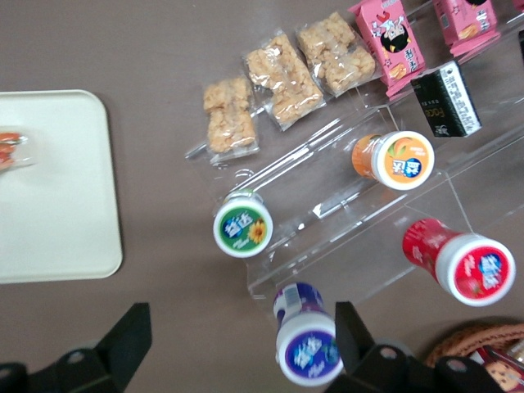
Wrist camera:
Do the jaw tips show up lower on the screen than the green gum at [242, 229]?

yes

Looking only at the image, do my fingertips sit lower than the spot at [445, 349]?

no

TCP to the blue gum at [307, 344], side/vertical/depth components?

right by 42mm, down by 73mm and forward by 83mm

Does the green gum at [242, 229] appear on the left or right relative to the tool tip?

left

